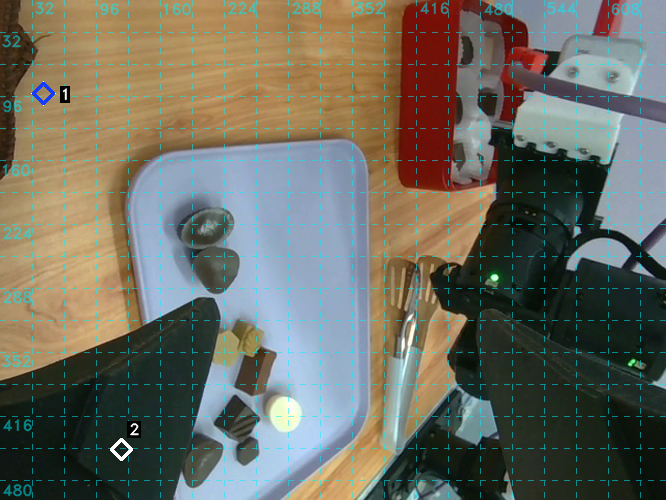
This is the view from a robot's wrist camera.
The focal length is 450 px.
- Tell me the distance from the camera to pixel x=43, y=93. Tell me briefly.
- The image puts pixel x=43, y=93 at a depth of 22.9 centimeters.
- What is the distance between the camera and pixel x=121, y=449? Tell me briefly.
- Judging by eye, pixel x=121, y=449 is 8.9 centimeters from the camera.
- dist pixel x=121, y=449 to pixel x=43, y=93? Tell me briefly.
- Straight-line distance, pixel x=121, y=449 to pixel x=43, y=93: 21.0 centimeters.
